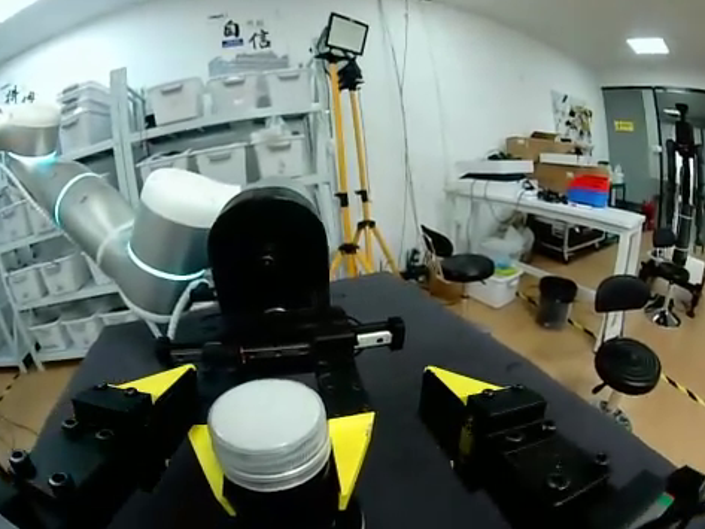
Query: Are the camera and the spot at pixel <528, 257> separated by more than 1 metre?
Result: Yes.
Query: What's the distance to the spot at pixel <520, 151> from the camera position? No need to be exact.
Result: In camera coordinates, the spot at pixel <520, 151> has a depth of 2.6 metres.
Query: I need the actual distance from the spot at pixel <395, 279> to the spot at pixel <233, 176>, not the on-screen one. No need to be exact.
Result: As the crow flies, the spot at pixel <395, 279> to the spot at pixel <233, 176> is 1.2 metres.
